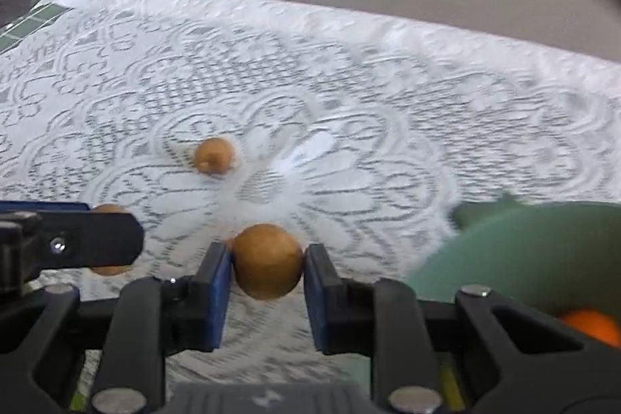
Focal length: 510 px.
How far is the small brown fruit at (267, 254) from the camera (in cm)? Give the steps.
Actual size ≈ 2.2 cm
Edge pixels: (267, 224), (267, 299)
Size in pixels = 299 - 224 = 75 px
Depth = focal length × actual size / size in pixels = 510 × 2.2 / 75 = 15.0 cm
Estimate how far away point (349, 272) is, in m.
0.278
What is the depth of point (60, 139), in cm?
41.7
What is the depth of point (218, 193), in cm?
34.3
